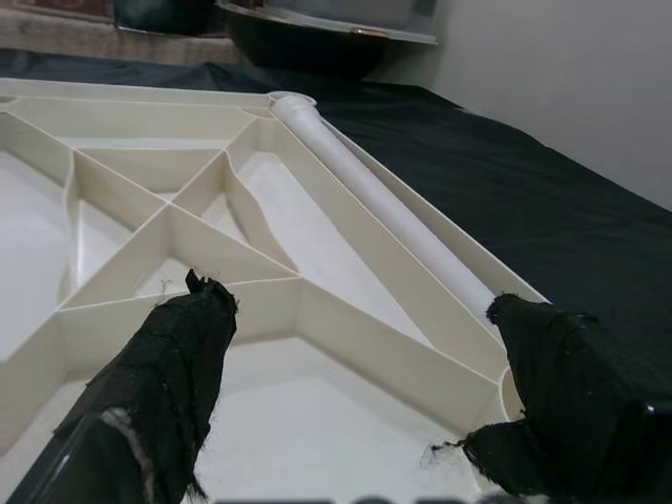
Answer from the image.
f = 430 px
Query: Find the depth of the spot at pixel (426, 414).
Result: 7 in.
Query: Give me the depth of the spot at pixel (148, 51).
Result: 35 in.
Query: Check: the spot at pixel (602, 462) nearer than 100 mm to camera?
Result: Yes.
